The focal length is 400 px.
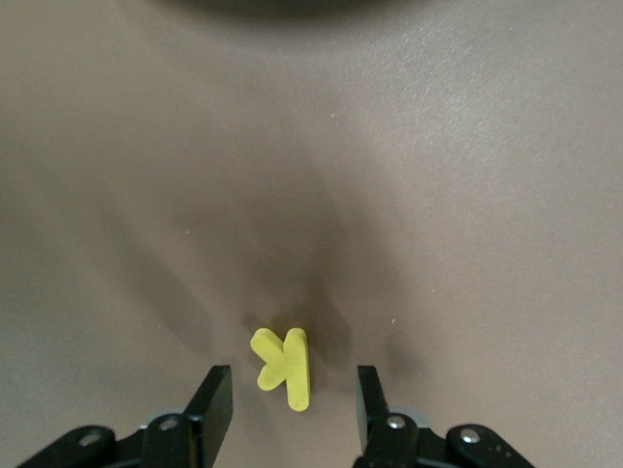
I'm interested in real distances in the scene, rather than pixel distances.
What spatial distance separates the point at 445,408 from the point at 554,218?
89 millimetres

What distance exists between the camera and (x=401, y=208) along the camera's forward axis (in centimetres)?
15.1

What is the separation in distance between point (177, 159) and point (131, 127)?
21 millimetres

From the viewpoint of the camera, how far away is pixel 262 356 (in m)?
0.160

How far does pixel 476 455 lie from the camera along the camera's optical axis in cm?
9.7

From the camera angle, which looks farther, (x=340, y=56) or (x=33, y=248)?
(x=33, y=248)

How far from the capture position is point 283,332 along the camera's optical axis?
166mm

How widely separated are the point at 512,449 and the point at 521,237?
0.256 feet

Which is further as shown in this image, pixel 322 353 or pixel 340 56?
pixel 322 353

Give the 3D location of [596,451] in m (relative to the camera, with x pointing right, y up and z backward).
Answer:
(0.121, -0.092, -0.166)

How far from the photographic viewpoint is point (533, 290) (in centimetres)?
15.4

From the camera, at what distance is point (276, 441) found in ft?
0.585

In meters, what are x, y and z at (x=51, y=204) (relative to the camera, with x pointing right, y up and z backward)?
(-0.105, 0.012, -0.162)

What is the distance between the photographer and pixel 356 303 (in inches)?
6.32

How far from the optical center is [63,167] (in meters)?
0.158

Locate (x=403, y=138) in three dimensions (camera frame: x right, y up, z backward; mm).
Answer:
(34, 35, -145)

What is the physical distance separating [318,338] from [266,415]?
0.044 m

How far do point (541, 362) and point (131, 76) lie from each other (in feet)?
0.637

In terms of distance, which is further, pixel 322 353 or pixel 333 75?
pixel 322 353

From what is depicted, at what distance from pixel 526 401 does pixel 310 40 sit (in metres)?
0.165

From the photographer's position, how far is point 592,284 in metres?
0.151
